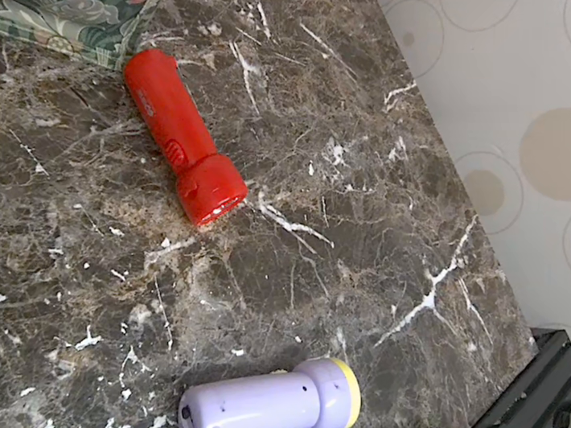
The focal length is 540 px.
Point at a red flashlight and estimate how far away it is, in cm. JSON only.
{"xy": [210, 187], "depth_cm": 36.3}
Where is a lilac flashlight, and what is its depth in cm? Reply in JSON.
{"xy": [242, 411], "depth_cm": 31.6}
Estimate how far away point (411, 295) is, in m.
0.51
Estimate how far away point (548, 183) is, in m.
0.66
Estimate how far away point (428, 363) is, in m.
0.49
